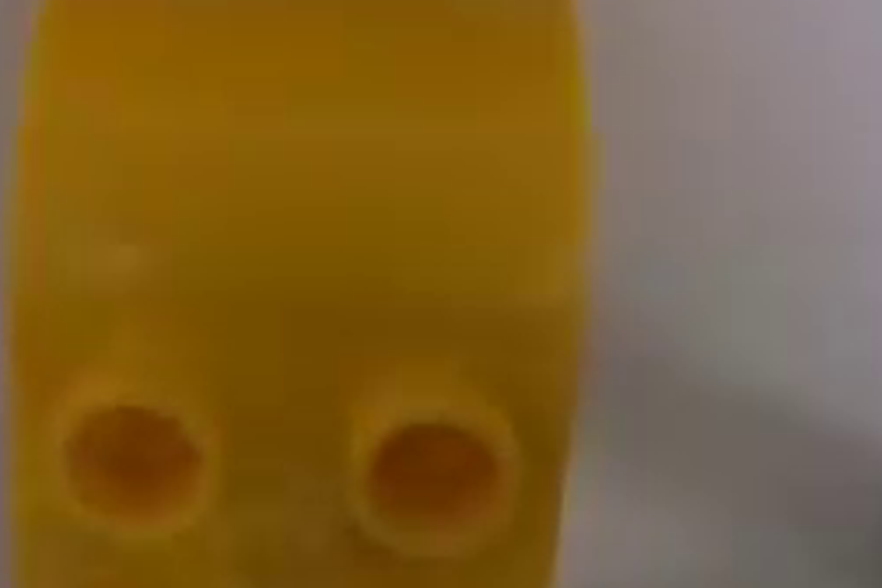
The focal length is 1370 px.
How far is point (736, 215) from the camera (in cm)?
9.5
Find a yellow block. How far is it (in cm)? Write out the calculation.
Location: (302, 397)
Opposite edges: (9, 373), (576, 403)
Apparent span = sqrt((576 - 9)^2 + (403 - 373)^2) = 568 px
Real span ≈ 3.1 cm
Distance = focal length * real span / apparent span = 1370 * 3.1 / 568 = 7.5 cm
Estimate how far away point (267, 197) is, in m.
0.07
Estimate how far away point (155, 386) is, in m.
0.07
